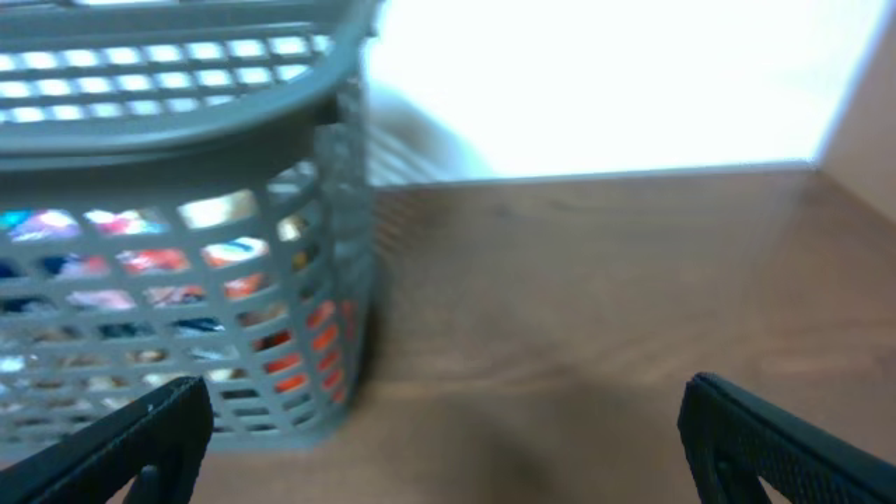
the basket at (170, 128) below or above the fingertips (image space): above
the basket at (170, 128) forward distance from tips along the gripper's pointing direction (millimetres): 71
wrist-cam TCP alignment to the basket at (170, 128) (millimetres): left by 86; up by 47
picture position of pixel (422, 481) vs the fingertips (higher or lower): lower
